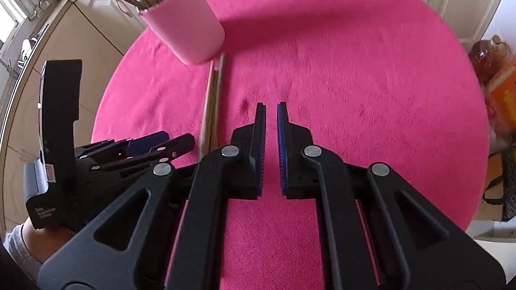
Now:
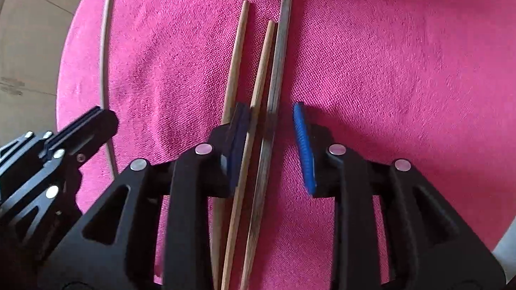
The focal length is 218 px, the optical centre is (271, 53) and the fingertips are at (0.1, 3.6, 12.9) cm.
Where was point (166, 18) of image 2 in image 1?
[165, 81]
